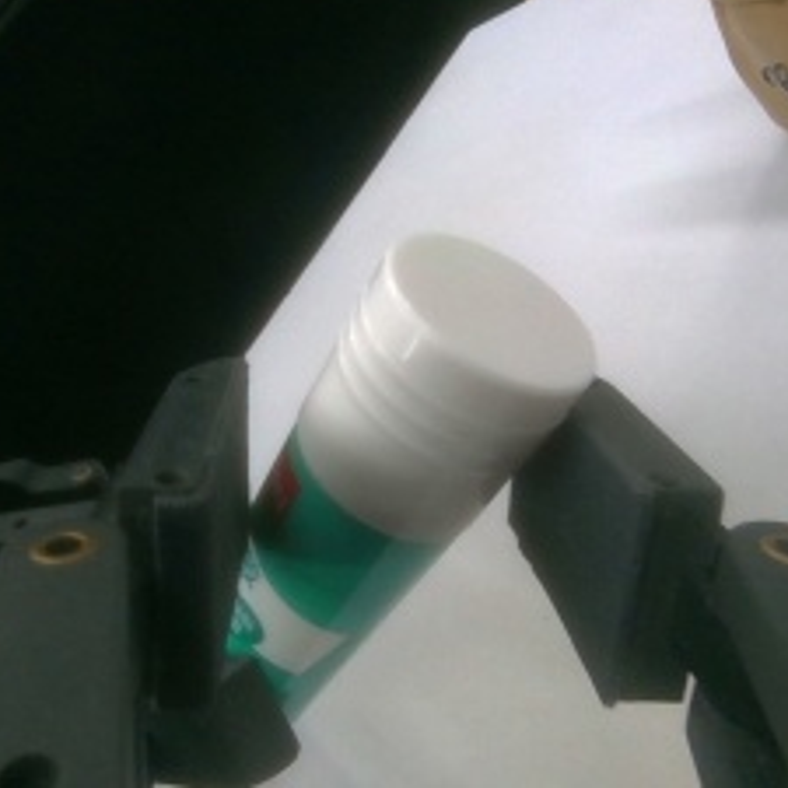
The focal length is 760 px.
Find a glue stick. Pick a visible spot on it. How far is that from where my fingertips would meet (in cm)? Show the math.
Where the fingertips would meet: at (373, 426), depth ≈ 11.2 cm
Glue stick: at (457, 376), depth ≈ 8.2 cm
Forward = object depth - fingertip depth = 8.2 - 11.2 = -3.0 cm
Right of the fingertips ≈ 0.6 cm
Down from the fingertips ≈ -0.8 cm
Total distance = √(forward² + right² + down²) = √((-3.0)² + 0.6² + (-0.8)²) = 3.2 cm
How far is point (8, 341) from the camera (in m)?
1.107
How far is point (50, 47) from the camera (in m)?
1.073
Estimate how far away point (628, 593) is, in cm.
7.4
